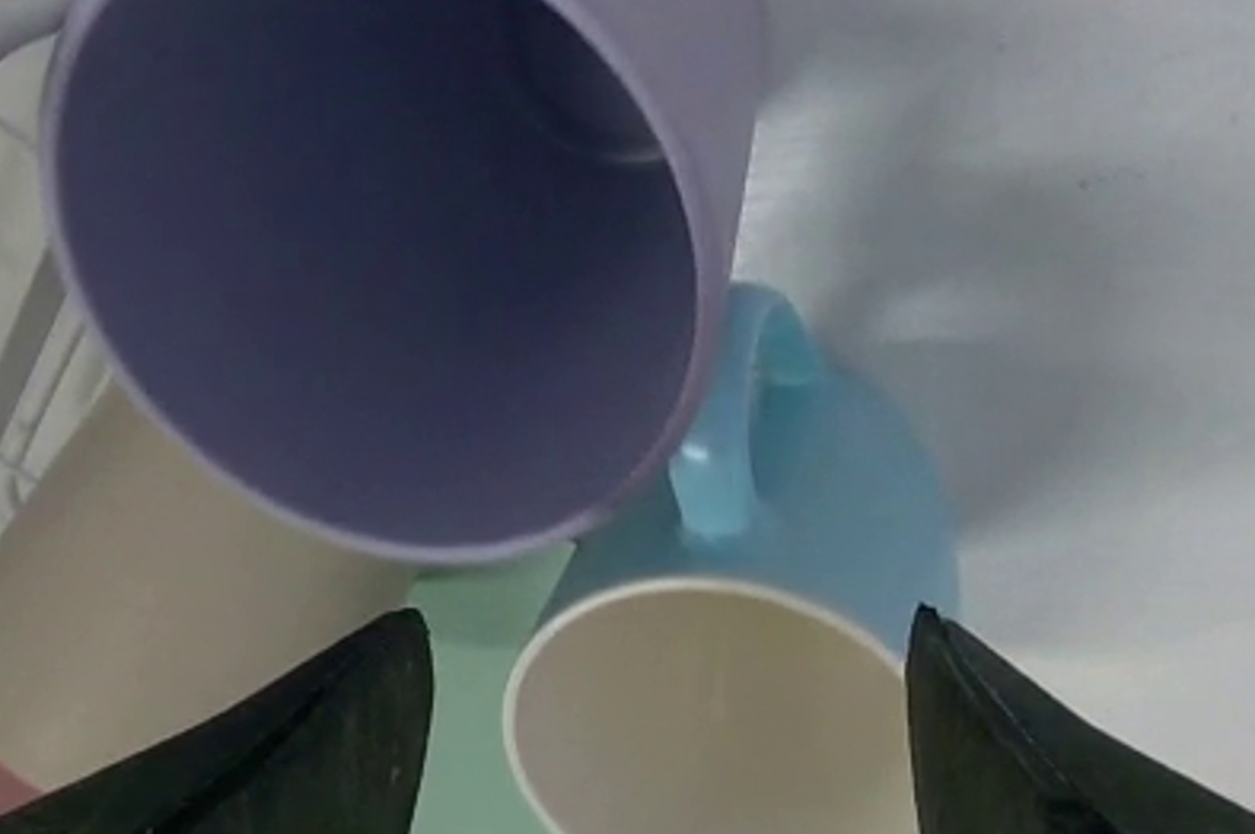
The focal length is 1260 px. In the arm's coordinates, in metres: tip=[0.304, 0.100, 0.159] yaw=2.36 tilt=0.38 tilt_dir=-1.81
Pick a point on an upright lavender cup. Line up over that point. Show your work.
Upright lavender cup: at (396, 211)
Spot straight below the gripper: (751, 414)
Gap right in the picture ≈ -0.064 m
Gap up in the picture ≈ 0.024 m
Picture right, in the arm's axes = (cos(yaw), sin(yaw)) = (cos(2.36), sin(2.36)) = (-0.710, 0.704)
Picture up, in the arm's axes = (-sin(yaw), cos(yaw)) = (-0.704, -0.710)
Move = gap right × picture right + gap up × picture up = -0.064 × (-0.710, 0.704) + 0.024 × (-0.704, -0.710) = (0.029, -0.062) m
New position = tip + move = (0.304, 0.100) + (0.029, -0.062) = (0.333, 0.038) m
Distance to move = √(0.029² + (-0.062)²) = 0.068 m
Lined up before the move (within 0.02 m)? 0.068 ≥ 0.02, so no
